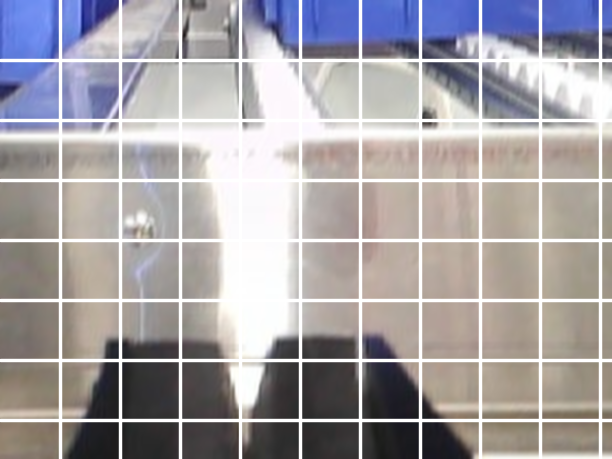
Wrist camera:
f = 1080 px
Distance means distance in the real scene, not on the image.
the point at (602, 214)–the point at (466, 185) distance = 0.037 metres.
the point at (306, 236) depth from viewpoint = 0.295 metres.
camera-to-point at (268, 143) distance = 0.288 metres.
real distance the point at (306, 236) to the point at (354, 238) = 0.013 metres.
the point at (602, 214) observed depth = 0.300 metres.
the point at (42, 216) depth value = 0.289 metres.
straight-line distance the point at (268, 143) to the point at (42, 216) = 0.064 metres.
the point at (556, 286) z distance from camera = 0.304 metres.
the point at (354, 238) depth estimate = 0.296 metres.
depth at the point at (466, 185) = 0.295 metres.
